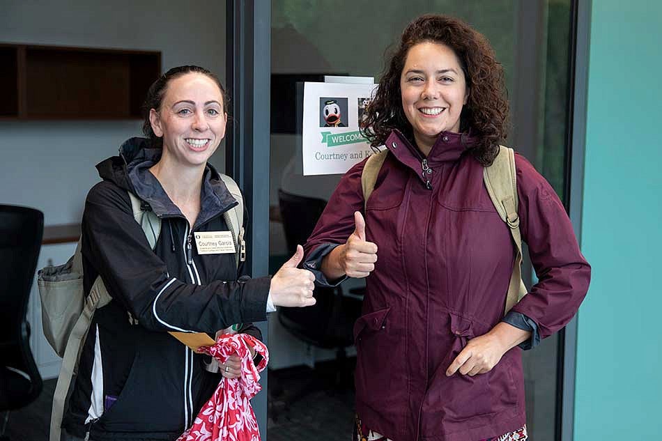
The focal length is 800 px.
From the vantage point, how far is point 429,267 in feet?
6.30

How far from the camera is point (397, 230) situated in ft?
6.45

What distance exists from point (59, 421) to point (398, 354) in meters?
0.83

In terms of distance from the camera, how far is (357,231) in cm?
189

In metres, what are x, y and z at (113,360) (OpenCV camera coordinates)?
(-0.50, 0.32, 1.84)

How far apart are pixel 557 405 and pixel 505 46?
1403 millimetres

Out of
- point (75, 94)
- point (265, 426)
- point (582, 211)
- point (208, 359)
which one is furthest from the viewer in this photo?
point (75, 94)

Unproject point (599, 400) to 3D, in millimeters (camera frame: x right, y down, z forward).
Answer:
(1074, 721, 3211)

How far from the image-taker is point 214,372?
1.94 metres

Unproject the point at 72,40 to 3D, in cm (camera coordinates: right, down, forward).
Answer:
(-178, -124, 554)

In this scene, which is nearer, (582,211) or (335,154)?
(335,154)

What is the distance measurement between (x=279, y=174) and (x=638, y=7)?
173 centimetres

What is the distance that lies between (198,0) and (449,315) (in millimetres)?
4776

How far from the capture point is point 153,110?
6.25 ft

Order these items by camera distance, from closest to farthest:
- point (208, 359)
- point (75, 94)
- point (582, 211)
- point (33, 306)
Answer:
point (208, 359) → point (582, 211) → point (33, 306) → point (75, 94)

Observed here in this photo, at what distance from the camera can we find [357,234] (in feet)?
6.19

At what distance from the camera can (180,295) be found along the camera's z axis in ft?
5.61

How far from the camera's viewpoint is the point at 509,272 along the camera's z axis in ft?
6.58

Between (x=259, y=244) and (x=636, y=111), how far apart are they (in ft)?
5.83

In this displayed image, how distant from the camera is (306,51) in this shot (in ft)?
7.89

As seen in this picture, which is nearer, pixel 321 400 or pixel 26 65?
pixel 321 400

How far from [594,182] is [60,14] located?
3900mm

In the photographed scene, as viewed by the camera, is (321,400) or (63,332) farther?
(321,400)
